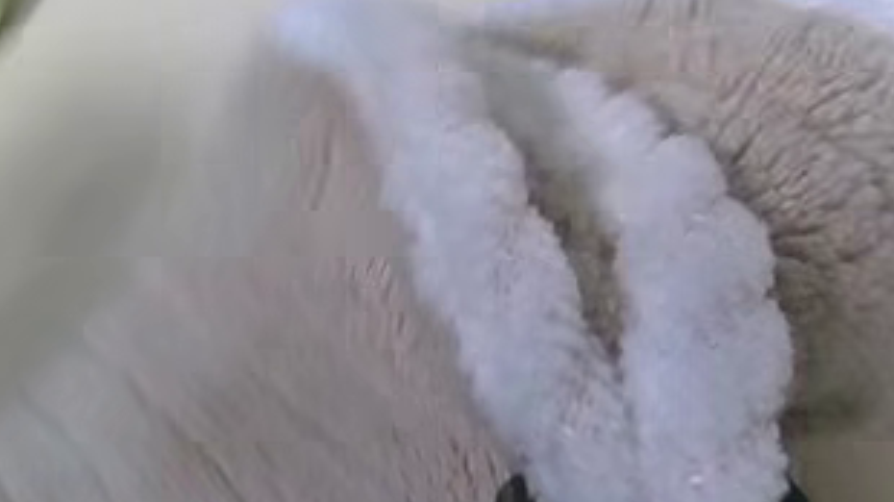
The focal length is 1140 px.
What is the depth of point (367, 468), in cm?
11.1
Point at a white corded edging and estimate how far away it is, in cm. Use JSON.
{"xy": [650, 451], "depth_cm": 7.2}
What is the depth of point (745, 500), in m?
0.07
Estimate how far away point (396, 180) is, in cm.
9.7
